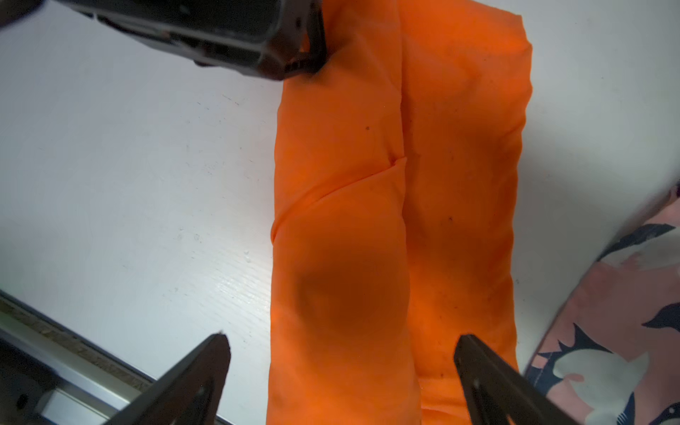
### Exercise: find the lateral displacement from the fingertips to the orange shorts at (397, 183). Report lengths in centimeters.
Looks like 3.5 centimeters right.

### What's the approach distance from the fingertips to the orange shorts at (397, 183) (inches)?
Something like 3.1 inches.

